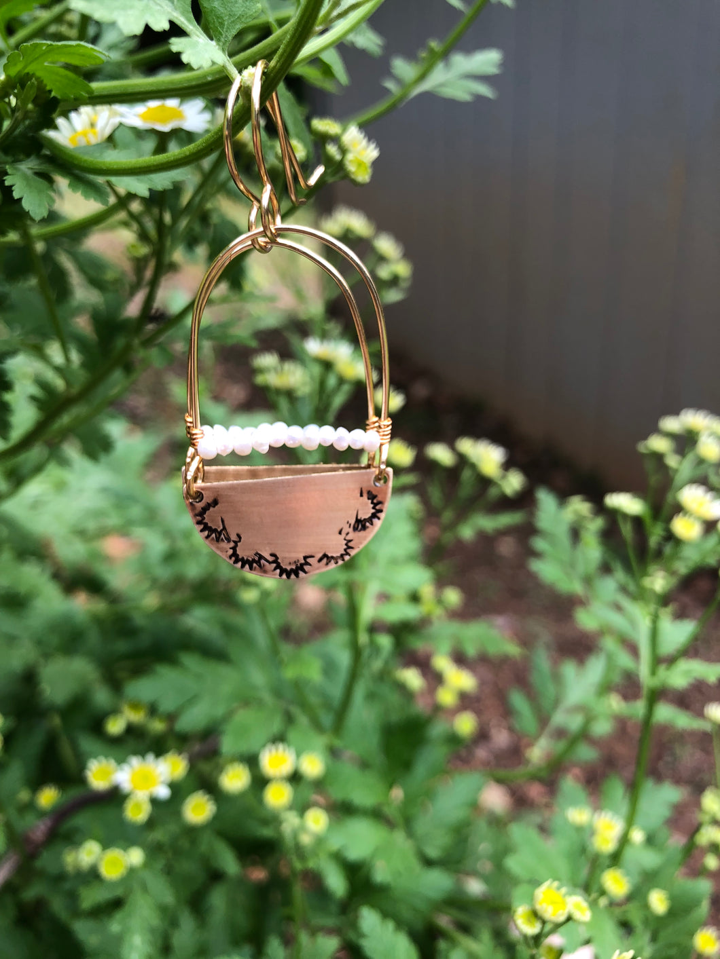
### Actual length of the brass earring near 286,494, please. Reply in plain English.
Physically, the brass earring near 286,494 is about 6.6 centimeters in length.

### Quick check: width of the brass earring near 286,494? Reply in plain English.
The width across the brass earring near 286,494 works out to 2.6 centimeters.

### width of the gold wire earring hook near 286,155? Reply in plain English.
The width of the gold wire earring hook near 286,155 is 1.1 centimeters.

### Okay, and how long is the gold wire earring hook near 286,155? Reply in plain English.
A ruler laid along the gold wire earring hook near 286,155 would read about 2.1 centimeters.

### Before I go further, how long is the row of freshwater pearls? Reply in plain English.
At full length, the row of freshwater pearls measures close to 2.3 centimeters.

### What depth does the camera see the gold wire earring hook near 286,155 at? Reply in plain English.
Seen from the camera, the gold wire earring hook near 286,155 lies at a depth of 11.1 centimeters.

